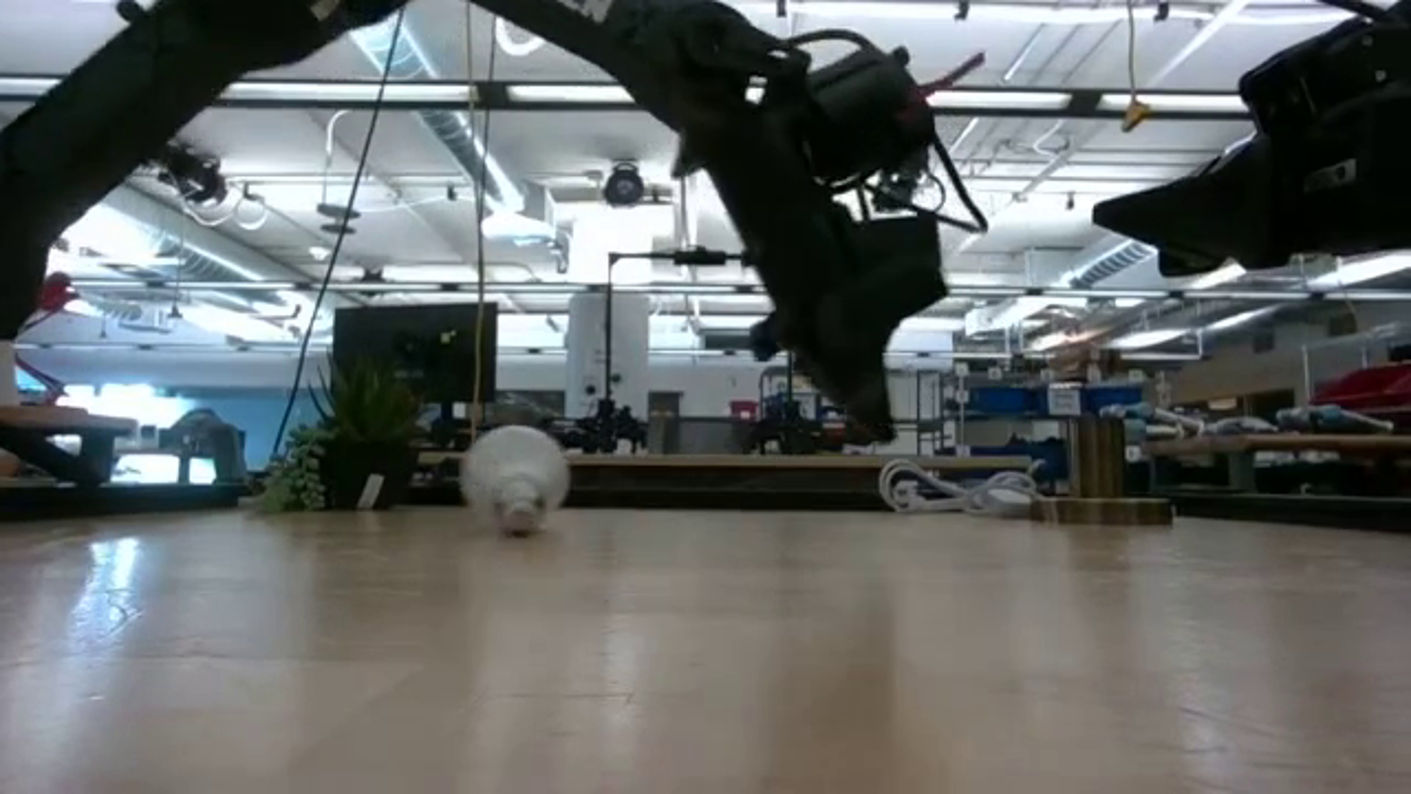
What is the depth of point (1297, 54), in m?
0.367
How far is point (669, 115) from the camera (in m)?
0.455
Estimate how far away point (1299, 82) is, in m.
0.371
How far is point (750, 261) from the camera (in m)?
0.438
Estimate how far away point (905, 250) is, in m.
0.429
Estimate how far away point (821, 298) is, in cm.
37.9
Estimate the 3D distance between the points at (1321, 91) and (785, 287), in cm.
28.7
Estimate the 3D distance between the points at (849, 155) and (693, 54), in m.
0.107
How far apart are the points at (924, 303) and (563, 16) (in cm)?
26.7
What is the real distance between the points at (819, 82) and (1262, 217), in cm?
24.5
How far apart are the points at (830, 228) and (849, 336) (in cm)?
9.6
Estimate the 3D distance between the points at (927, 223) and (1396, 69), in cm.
22.3
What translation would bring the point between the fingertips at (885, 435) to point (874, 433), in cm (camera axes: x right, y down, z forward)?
-0.9, -0.2, -0.8
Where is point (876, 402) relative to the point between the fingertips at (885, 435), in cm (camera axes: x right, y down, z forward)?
-0.9, -2.1, -1.3
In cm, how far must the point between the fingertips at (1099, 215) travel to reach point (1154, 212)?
2.7
